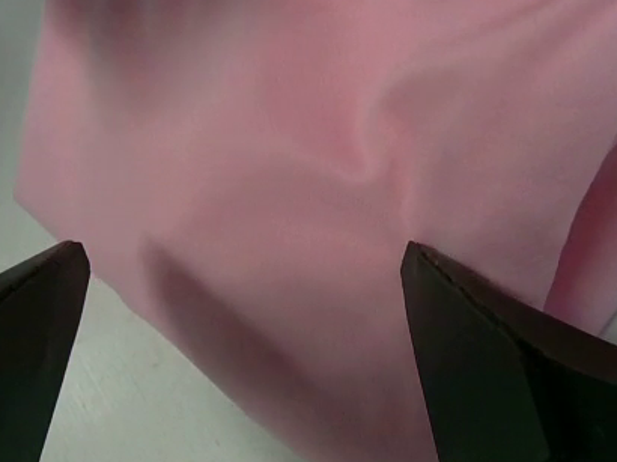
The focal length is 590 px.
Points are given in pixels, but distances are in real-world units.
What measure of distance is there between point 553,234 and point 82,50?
0.604 feet

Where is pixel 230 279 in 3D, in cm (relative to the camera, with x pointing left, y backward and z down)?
(2.5, -18.8, 1.5)

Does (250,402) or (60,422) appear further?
(60,422)

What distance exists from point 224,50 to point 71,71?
0.252 ft

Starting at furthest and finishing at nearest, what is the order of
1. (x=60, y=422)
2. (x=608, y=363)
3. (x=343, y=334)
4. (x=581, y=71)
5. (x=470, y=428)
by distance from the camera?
(x=60, y=422)
(x=343, y=334)
(x=581, y=71)
(x=470, y=428)
(x=608, y=363)

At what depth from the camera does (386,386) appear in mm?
171

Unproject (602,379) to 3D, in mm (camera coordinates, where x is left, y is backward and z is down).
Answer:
(-33, -70, 17)

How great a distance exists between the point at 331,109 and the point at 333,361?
0.074m

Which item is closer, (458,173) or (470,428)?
(470,428)

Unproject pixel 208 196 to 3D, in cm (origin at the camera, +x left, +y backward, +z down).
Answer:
(3.3, -19.1, -1.1)

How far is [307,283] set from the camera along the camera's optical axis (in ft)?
0.580

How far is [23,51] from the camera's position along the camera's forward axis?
11.84 inches

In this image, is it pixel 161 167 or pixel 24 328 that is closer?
pixel 24 328

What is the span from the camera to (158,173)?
0.204m

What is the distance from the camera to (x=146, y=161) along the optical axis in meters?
0.208

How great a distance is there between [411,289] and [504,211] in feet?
0.095

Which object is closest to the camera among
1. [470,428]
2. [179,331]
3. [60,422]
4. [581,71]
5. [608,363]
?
[608,363]

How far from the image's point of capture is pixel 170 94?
204 millimetres

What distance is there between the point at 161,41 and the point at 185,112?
0.030 m

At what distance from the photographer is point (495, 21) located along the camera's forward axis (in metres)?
0.141

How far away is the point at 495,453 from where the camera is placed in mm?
97

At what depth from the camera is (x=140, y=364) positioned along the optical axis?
0.812ft

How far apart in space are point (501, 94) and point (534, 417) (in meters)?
0.082
